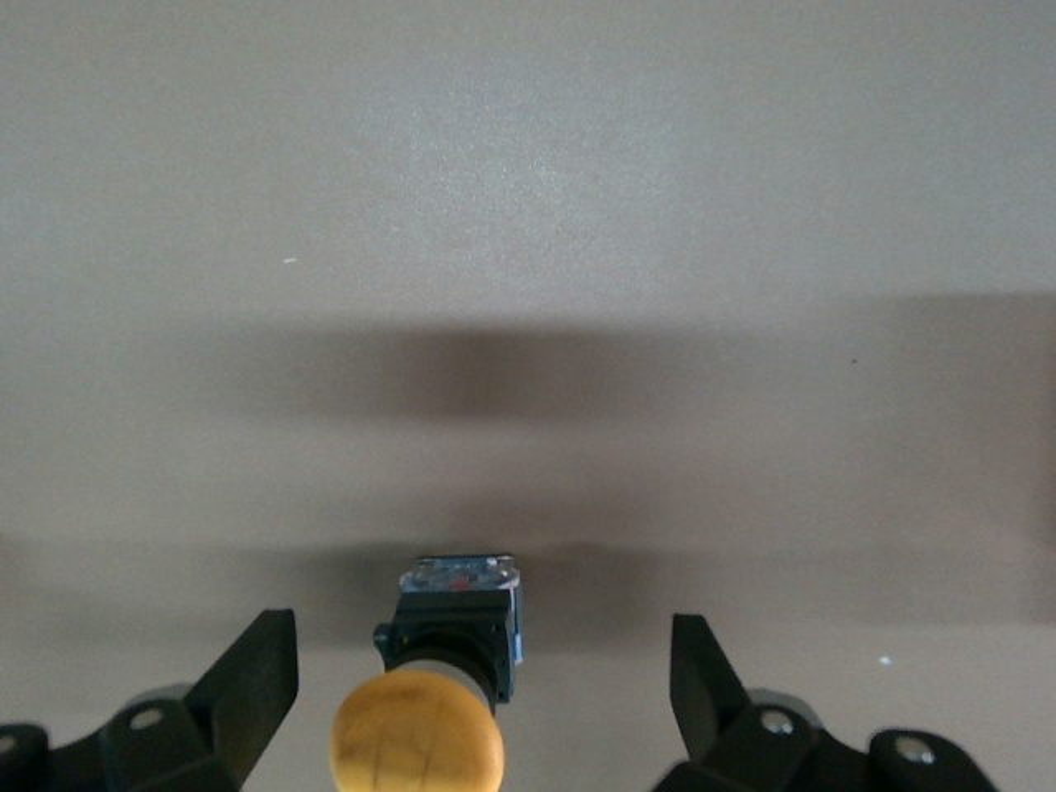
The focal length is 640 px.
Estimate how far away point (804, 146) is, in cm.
18.9
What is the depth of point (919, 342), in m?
0.20
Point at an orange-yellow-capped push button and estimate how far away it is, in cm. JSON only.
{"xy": [413, 733], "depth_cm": 13.5}
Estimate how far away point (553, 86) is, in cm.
18.5
